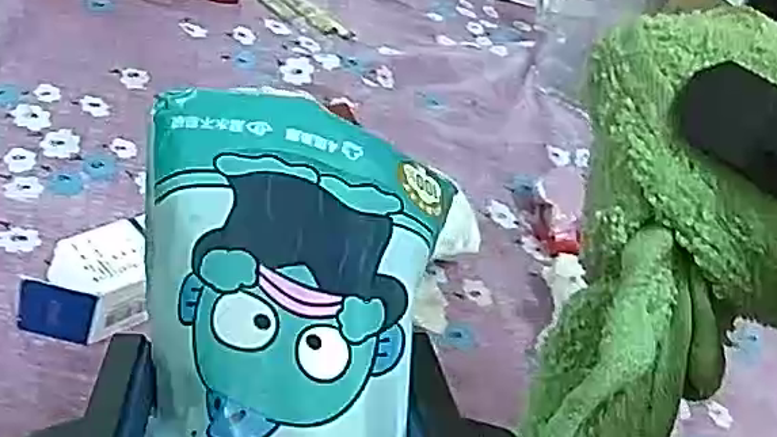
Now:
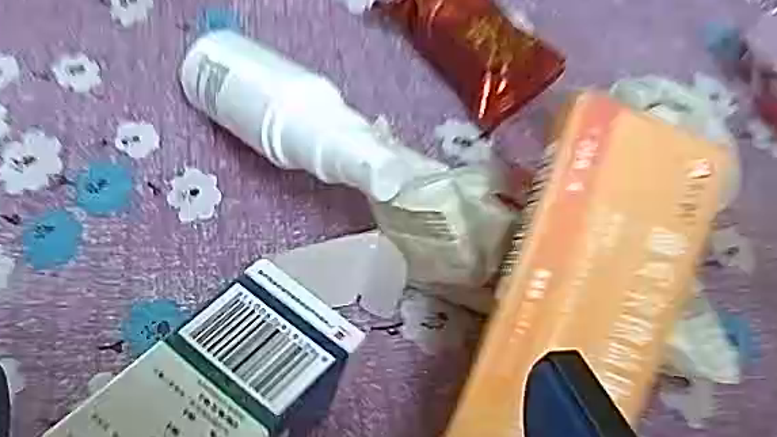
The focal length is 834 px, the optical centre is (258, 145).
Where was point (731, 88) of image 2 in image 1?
[517, 214]
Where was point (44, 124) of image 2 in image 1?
[71, 127]
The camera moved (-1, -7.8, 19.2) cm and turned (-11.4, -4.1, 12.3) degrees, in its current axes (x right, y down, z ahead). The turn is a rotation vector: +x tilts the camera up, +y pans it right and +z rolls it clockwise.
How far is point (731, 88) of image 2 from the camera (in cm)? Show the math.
In image 1: (517, 214)
Lens distortion: too large to triangulate
Estimated depth: about 34.8 cm
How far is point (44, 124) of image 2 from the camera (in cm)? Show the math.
In image 1: (71, 127)
Lens distortion: small
Without the rotation = (71, 127) rotated by (11.4, 4.1, -12.3) degrees = (112, -5)
Disparity in y = -5 - 124 = -129 px
Pixels from centre = -5 - 145 = -150 px
Depth = (focal length * move down - pixels from centre * move ahead) / disparity = (834 * (-7.8) - (-150) * 19.2) / (-129) = (-6505.2 - (-2880)) / (-129) = -3625.2 / (-129) = 28.1 cm
